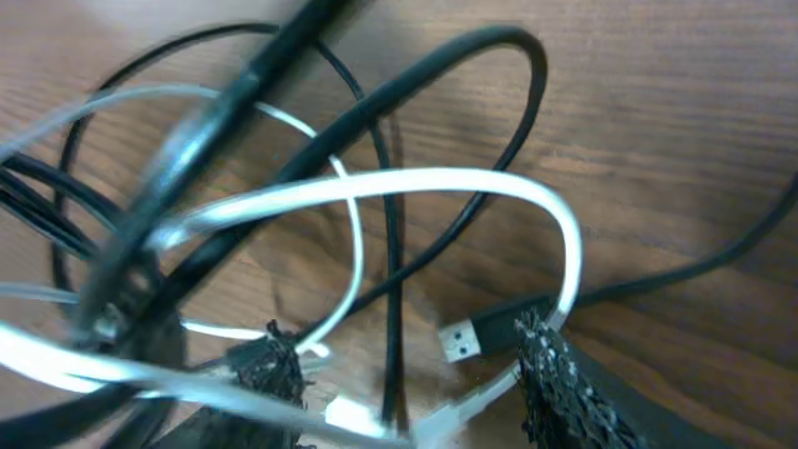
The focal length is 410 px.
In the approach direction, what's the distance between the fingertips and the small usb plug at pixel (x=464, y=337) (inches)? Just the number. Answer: 2
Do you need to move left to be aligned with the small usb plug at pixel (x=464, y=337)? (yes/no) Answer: No.
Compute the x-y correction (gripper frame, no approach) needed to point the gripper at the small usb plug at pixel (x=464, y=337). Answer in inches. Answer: right: 1, then down: 1
